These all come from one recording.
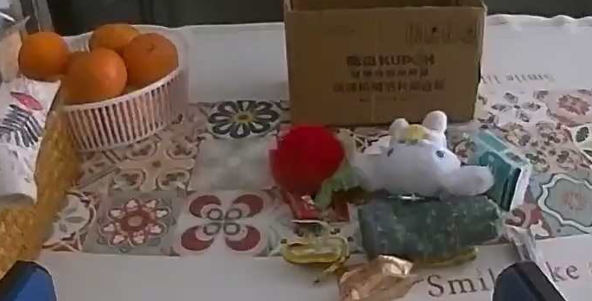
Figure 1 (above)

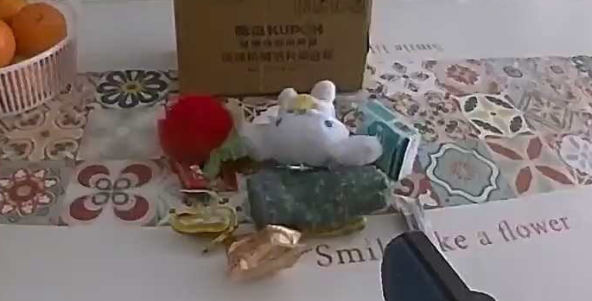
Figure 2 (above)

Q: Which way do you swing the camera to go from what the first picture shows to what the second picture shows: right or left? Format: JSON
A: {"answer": "right"}
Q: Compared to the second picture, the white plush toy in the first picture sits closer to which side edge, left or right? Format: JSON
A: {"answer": "right"}
